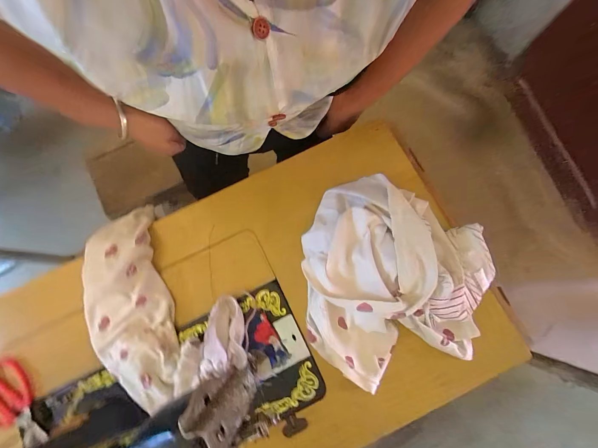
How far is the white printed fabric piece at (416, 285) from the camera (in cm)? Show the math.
Endpoints: (372, 174), (372, 394)
Physical span ≈ 30.5 cm
Span in the image = 394 - 174 = 220 px
Focal length ≈ 260 px
Distance from the camera = focal length * physical span / span in the image = 260 * 30.5 / 220 = 36.0 cm
